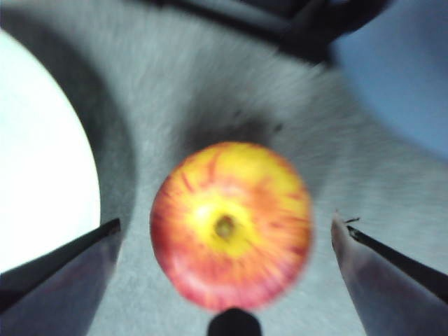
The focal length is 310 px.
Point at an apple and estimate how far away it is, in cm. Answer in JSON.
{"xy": [232, 222], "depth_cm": 12.3}
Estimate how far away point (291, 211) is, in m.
0.119
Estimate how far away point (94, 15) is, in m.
0.177
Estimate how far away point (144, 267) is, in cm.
18.8
